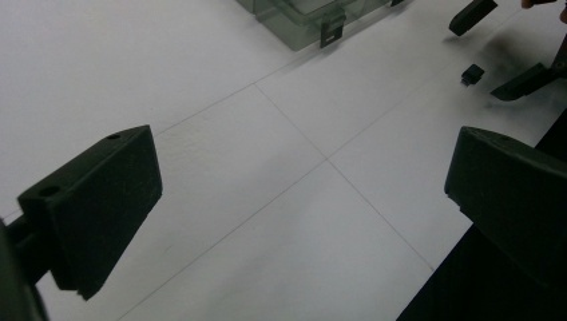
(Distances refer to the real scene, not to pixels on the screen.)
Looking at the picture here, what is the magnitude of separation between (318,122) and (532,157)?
0.177m

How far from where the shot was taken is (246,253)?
0.609ft

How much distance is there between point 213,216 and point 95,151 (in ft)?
0.424

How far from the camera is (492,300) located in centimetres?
19.2

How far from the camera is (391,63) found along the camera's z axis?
0.287m

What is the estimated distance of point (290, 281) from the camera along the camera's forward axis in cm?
18.1

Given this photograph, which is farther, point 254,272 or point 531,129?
point 531,129

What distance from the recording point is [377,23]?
0.314 m

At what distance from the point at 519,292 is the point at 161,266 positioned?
0.236m

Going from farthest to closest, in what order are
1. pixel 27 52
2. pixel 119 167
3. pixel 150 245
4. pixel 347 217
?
pixel 27 52, pixel 347 217, pixel 150 245, pixel 119 167

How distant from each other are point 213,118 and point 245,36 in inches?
3.94

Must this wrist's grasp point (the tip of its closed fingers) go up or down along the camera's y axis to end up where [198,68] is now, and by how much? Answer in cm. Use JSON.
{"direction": "up", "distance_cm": 7.5}

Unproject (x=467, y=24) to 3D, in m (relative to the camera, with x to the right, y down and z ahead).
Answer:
(0.197, -0.146, 0.309)

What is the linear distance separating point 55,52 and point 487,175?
1.011 ft

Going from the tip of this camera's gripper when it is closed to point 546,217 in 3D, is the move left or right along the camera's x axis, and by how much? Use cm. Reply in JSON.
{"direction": "right", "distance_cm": 5.4}

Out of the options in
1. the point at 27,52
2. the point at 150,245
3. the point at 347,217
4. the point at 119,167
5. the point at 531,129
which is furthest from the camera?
the point at 531,129

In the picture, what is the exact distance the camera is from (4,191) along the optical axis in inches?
7.21

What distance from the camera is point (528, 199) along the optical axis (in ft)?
0.224

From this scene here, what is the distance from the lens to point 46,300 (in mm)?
159

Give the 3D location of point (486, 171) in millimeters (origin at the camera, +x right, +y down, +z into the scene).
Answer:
(56, 3, 80)

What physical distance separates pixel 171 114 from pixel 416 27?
0.908 ft

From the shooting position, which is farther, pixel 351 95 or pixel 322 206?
pixel 351 95

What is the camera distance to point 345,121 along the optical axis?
0.808ft

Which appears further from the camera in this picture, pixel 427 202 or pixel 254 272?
pixel 427 202

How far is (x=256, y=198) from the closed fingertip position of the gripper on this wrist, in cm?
10.4

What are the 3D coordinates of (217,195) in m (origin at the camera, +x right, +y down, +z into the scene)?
(-0.046, 0.024, 0.201)

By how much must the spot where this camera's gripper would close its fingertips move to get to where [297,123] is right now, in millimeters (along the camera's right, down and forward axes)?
(7, -26, 131)
